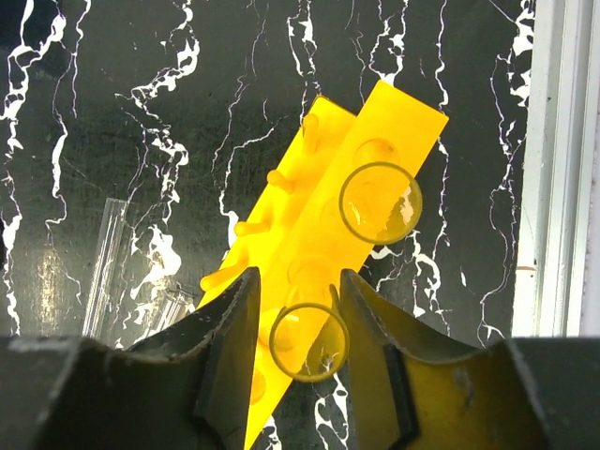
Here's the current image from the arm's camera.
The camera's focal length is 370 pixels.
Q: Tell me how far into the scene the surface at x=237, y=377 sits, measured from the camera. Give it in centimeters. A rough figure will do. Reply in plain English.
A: Approximately 9 cm.
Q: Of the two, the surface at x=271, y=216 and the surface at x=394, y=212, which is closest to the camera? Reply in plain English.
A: The surface at x=394, y=212 sits closer.
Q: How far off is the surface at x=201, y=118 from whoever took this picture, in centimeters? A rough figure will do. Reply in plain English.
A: Roughly 27 cm.
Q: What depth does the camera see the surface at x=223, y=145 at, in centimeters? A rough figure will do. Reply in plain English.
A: 27 cm.
